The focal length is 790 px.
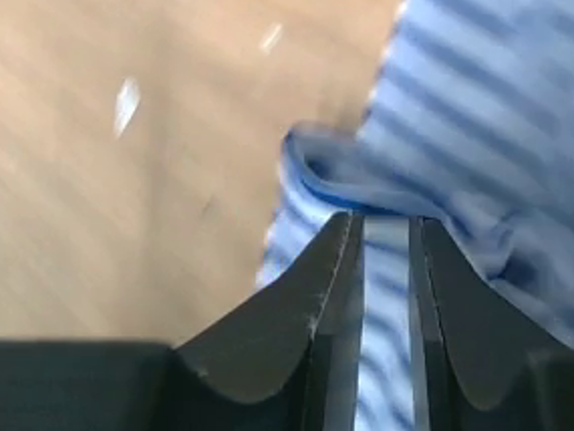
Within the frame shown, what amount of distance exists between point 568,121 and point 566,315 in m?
0.035

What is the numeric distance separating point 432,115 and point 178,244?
0.351 ft

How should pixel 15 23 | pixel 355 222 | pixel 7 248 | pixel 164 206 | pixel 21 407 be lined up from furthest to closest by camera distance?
pixel 7 248 → pixel 15 23 → pixel 164 206 → pixel 355 222 → pixel 21 407

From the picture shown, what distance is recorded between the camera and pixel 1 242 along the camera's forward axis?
33.6 centimetres

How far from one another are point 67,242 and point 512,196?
187 millimetres

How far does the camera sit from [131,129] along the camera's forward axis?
0.803ft

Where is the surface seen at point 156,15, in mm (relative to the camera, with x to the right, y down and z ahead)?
(-36, -56, 222)

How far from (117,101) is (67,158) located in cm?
4.2

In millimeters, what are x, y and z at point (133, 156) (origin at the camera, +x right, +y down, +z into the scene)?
(-46, -18, 247)

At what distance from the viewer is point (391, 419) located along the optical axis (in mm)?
186

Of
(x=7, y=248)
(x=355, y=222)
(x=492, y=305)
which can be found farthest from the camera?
(x=7, y=248)

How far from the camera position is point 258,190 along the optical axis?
0.676 ft

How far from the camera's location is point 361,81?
171mm

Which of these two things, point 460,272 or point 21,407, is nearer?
point 21,407

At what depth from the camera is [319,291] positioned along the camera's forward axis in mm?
106

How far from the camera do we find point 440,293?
0.103 metres

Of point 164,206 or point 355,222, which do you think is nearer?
point 355,222

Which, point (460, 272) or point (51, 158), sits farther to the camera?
point (51, 158)

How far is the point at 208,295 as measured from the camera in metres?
0.234

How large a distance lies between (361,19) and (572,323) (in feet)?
0.252

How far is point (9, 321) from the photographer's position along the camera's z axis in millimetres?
346

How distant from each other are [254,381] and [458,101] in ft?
0.304

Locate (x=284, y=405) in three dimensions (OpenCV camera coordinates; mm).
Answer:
(0, 16, 67)
